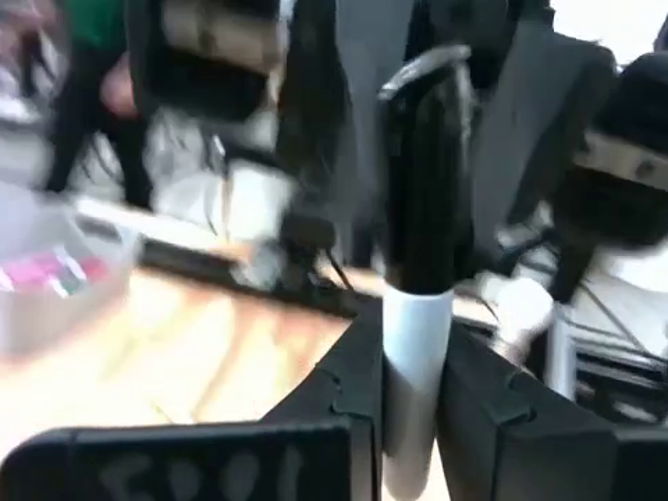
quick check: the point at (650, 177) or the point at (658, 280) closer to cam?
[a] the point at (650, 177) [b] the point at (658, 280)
a

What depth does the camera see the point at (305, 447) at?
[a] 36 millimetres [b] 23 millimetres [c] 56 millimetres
a

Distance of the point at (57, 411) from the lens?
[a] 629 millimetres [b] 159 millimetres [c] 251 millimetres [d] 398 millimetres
d

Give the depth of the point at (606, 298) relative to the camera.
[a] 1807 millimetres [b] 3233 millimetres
b

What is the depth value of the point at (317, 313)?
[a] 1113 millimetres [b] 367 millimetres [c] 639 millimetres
c

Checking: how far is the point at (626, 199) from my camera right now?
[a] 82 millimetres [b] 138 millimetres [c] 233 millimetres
b

